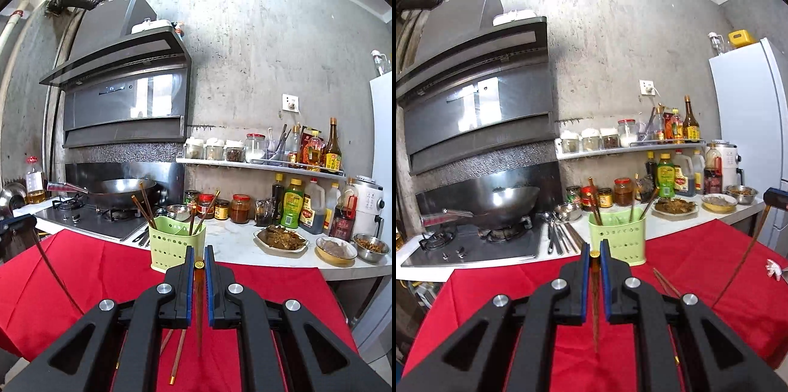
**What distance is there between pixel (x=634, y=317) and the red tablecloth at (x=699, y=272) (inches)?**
16.7 inches

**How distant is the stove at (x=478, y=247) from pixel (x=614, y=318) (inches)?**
28.2 inches

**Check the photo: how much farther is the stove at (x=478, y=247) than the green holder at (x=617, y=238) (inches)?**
6.6 inches

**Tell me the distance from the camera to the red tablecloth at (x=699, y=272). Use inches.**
14.9 inches

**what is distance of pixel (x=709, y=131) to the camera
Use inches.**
39.2 inches

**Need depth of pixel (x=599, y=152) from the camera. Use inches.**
30.6 inches

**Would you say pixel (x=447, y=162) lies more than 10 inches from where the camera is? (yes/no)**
yes

